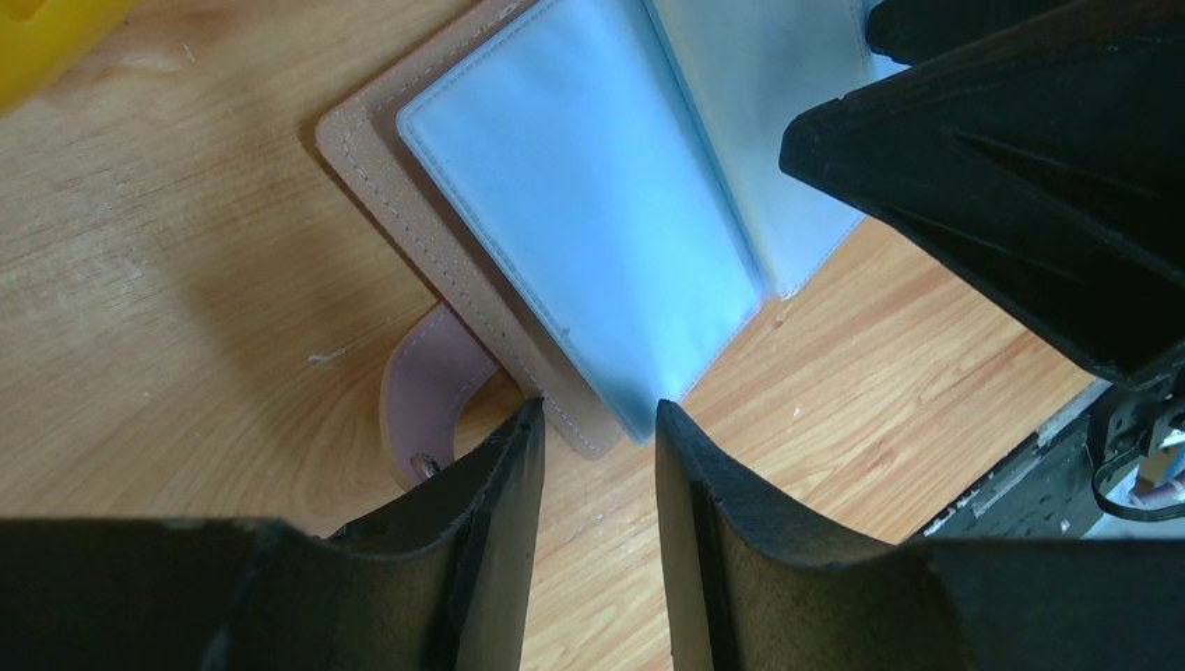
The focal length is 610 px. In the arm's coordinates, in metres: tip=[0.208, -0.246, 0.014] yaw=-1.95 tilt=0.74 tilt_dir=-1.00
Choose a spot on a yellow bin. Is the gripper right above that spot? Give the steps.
Yellow bin: at (51, 28)
Where the gripper would land: (586, 403)
Error right in the picture ≈ -0.084 m
Error up in the picture ≈ 0.074 m
Picture right, in the arm's axes = (cos(yaw), sin(yaw)) = (cos(-1.95), sin(-1.95)) = (-0.370, -0.929)
Picture up, in the arm's axes = (-sin(yaw), cos(yaw)) = (0.929, -0.370)
Move = error right × picture right + error up × picture up = -0.084 × (-0.370, -0.929) + 0.074 × (0.929, -0.370) = (0.100, 0.051) m
Target = tip + move = (0.208, -0.246) + (0.100, 0.051) = (0.308, -0.195) m
Distance to move = √(0.100² + 0.051²) = 0.112 m
Lined up (within 0.02 m)? 0.112 ≥ 0.02, so no
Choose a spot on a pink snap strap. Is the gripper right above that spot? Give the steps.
Pink snap strap: at (442, 364)
Where the gripper would land: (586, 403)
Error right in the picture ≈ -0.035 m
Error up in the picture ≈ 0.016 m
Picture right, in the arm's axes = (cos(yaw), sin(yaw)) = (cos(-1.95), sin(-1.95)) = (-0.370, -0.929)
Picture up, in the arm's axes = (-sin(yaw), cos(yaw)) = (0.929, -0.370)
Move = error right × picture right + error up × picture up = -0.035 × (-0.370, -0.929) + 0.016 × (0.929, -0.370) = (0.028, 0.027) m
Target = tip + move = (0.208, -0.246) + (0.028, 0.027) = (0.236, -0.219) m
Distance to move = √(0.028² + 0.027²) = 0.039 m
Lined up (within 0.02 m)? 0.039 ≥ 0.02, so no
